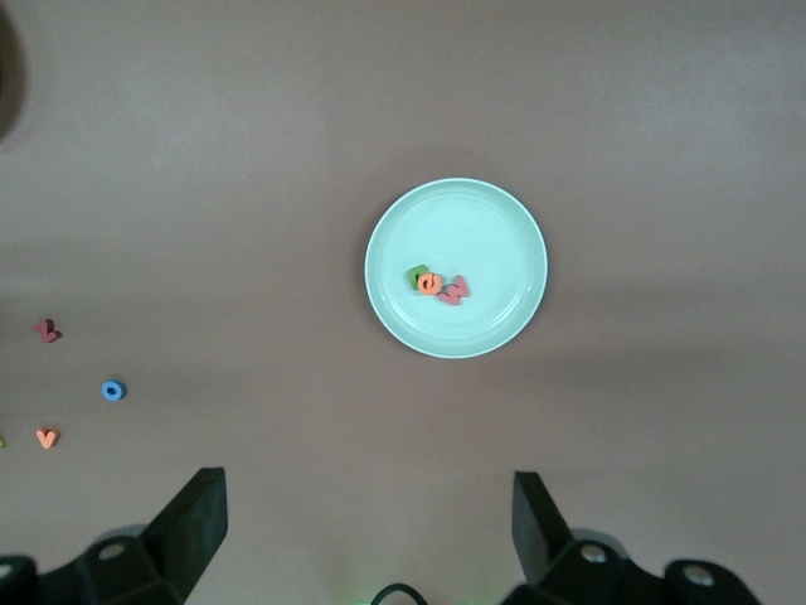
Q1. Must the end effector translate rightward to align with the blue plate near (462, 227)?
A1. yes

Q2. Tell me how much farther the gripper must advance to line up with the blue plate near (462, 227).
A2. 385 millimeters

